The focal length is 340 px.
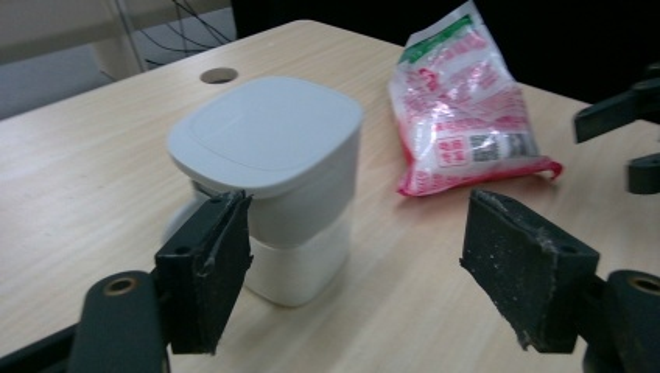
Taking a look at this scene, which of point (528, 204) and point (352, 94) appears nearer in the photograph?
point (528, 204)

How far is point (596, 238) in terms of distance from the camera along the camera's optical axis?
224 mm

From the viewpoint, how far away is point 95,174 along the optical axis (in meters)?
0.42

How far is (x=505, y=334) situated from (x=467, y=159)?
13.3 cm

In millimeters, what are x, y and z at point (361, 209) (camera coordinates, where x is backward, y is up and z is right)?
(-286, -19, 27)

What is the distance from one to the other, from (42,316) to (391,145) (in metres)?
0.34

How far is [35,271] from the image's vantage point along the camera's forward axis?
12.23 inches

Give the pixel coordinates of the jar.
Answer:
(268, 165)

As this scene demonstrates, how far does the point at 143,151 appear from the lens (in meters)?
0.43

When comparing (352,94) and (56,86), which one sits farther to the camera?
(56,86)

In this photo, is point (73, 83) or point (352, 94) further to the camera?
point (73, 83)

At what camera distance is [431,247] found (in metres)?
0.24

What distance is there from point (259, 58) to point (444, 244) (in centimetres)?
49.2

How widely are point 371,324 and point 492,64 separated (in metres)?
0.26

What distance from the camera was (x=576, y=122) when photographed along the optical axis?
24.6cm

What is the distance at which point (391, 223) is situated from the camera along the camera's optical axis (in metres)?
0.27

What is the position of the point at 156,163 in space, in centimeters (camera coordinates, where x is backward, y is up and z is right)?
(-40.7, 2.8, -21.0)

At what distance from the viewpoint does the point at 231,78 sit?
0.56 m
